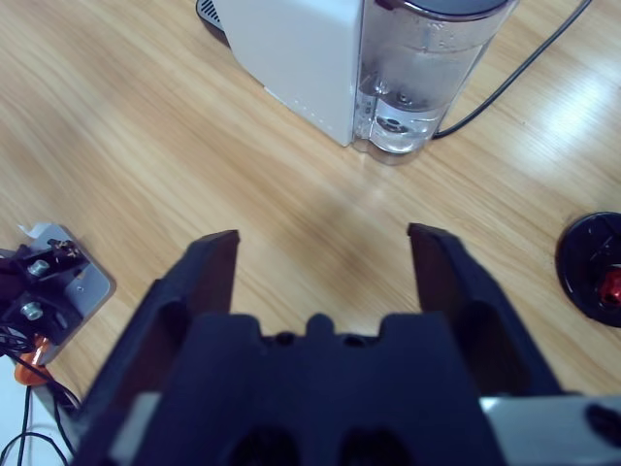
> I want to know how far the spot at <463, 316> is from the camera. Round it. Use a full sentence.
Seen from the camera, the spot at <463, 316> lies at a depth of 3 inches.
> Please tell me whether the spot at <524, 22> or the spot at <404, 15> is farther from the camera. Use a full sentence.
Between the spot at <524, 22> and the spot at <404, 15>, the greater distance from the camera belongs to the spot at <524, 22>.
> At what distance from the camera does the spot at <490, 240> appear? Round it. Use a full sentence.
The distance between the lens and the spot at <490, 240> is 11 inches.
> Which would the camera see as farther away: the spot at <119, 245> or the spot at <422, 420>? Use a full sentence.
Of the spot at <119, 245> and the spot at <422, 420>, the more remote from the camera is the spot at <119, 245>.
